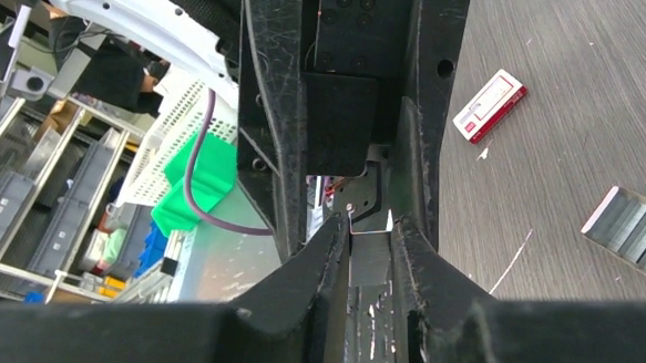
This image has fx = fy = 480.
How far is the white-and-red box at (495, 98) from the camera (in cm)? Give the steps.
Physical span ~ 6.7 cm
Edge pixels: (462, 132), (515, 79)
Span in pixels = sqrt((515 - 462)**2 + (132 - 79)**2) = 75 px
Depth = focal length * physical span / span in pixels = 480 * 6.7 / 75 = 42.9 cm
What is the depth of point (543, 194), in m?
0.36
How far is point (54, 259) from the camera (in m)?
3.33
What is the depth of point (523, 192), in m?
0.38
